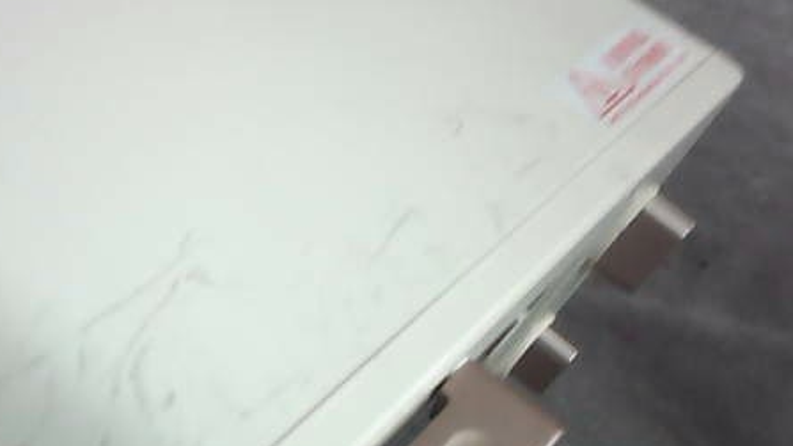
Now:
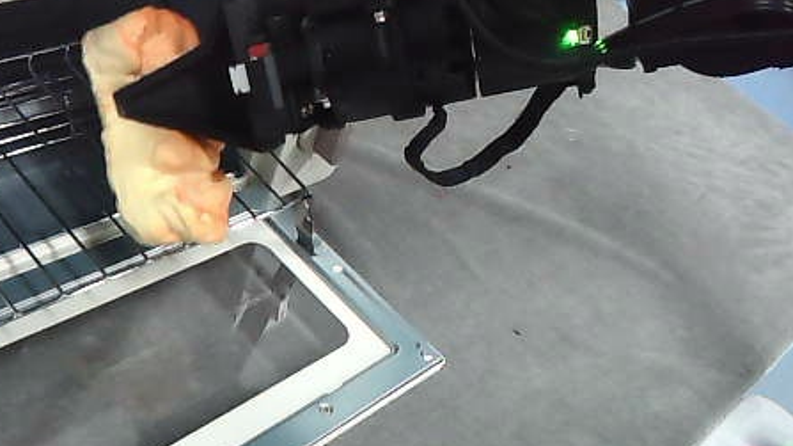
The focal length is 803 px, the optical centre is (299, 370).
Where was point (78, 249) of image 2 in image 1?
out of view
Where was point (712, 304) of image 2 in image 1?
out of view
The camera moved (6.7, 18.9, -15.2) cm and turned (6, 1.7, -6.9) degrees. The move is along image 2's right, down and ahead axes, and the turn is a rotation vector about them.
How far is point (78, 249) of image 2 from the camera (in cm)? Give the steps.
Same point in image 1: out of view, so can't triangulate
Estimated depth ~ 43.5 cm
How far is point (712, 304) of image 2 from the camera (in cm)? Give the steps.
Same point in image 1: out of view, so can't triangulate
Estimated depth ~ 62.7 cm
